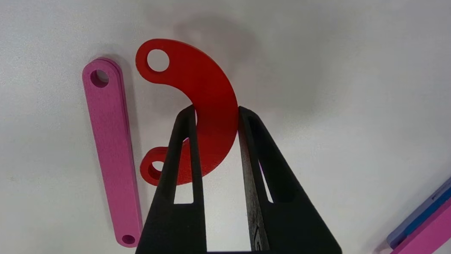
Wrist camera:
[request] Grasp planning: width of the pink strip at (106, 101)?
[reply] around 2.0 centimetres
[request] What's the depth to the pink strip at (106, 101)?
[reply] around 14.1 centimetres
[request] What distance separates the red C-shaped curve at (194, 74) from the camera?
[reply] around 11.8 centimetres
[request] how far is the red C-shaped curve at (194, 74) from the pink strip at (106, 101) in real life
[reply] around 5.1 centimetres
